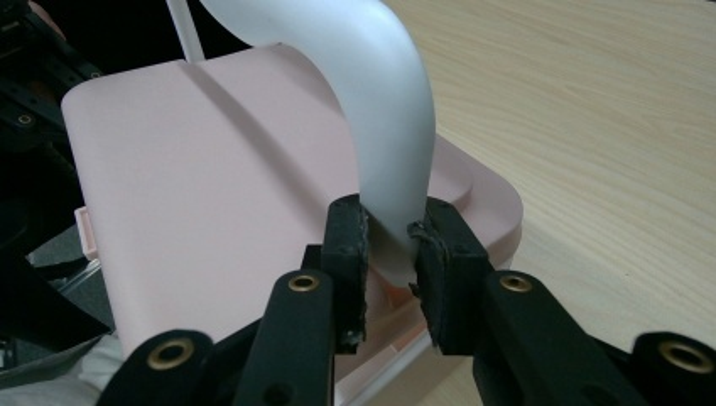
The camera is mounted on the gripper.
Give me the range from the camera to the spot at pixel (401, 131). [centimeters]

7.9

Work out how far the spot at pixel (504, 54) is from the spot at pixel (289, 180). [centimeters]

35.9

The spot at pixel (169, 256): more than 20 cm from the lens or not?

No.

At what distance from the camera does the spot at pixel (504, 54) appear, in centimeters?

41.2

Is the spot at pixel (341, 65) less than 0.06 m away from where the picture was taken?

No.

